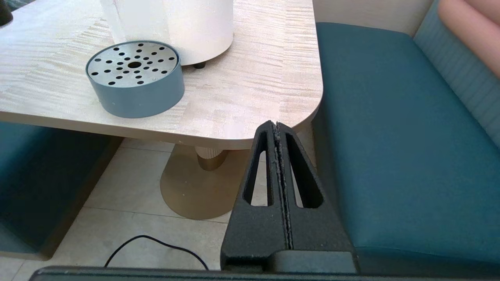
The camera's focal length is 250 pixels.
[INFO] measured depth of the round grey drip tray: 33.3 centimetres
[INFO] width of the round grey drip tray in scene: 11.1 centimetres
